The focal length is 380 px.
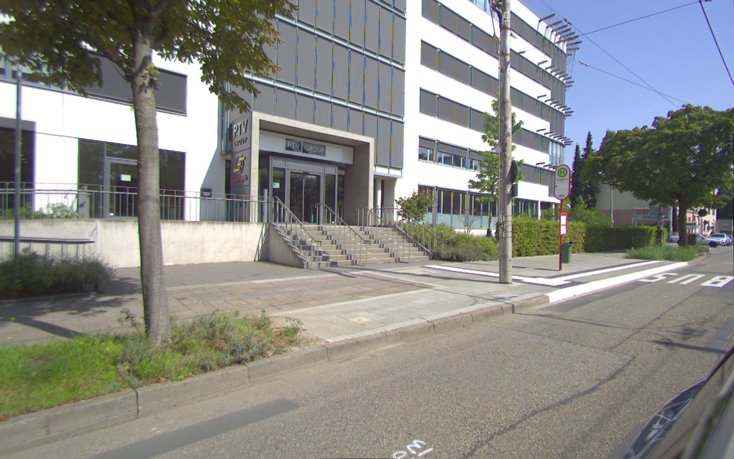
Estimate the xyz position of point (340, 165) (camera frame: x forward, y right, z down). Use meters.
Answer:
(20.18, -1.13, -3.07)

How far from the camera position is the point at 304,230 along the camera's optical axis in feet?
45.3

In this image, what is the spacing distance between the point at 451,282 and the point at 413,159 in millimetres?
16013

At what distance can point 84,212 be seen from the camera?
13320 mm

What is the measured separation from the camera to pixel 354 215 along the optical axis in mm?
19511

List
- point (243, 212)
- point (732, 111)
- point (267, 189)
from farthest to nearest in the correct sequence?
point (732, 111) → point (267, 189) → point (243, 212)

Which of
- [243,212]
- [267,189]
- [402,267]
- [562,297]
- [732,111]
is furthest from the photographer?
[732,111]

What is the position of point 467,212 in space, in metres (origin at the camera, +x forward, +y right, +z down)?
(28.62, 7.95, -0.88)

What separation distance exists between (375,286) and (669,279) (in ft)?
32.4

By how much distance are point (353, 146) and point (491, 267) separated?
9.83 metres

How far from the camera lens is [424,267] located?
12172 millimetres

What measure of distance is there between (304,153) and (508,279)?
36.5 feet

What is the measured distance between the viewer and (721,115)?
2045cm

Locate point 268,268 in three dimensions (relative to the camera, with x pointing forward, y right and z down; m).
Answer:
(11.06, -2.72, 1.22)

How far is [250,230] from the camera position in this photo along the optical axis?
13.1m

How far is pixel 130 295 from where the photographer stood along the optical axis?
6959mm

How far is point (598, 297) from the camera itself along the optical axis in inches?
345

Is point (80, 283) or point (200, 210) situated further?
point (200, 210)

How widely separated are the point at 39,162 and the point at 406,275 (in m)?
12.7

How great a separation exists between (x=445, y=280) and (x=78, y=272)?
7959 millimetres

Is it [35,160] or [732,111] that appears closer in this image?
[35,160]

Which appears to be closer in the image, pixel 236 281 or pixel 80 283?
pixel 80 283

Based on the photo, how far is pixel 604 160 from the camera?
2640 cm
